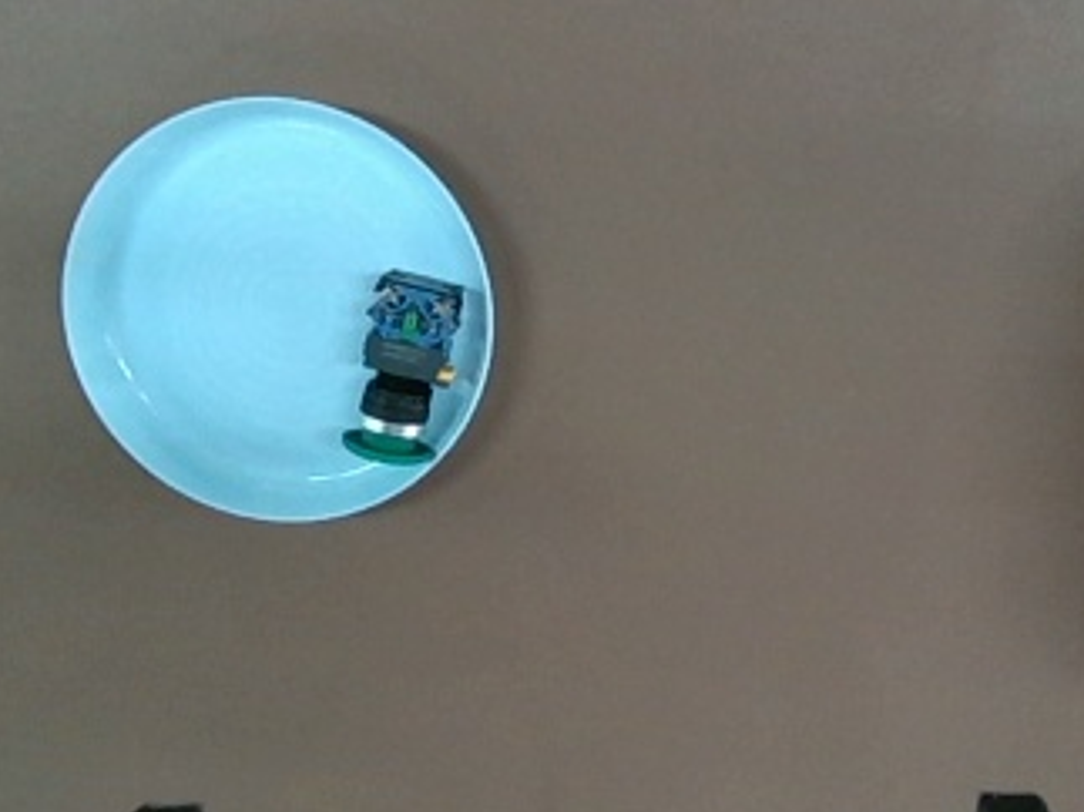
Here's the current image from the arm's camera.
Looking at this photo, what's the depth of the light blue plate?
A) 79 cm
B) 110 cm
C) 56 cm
C)
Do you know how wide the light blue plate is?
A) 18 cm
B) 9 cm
A)
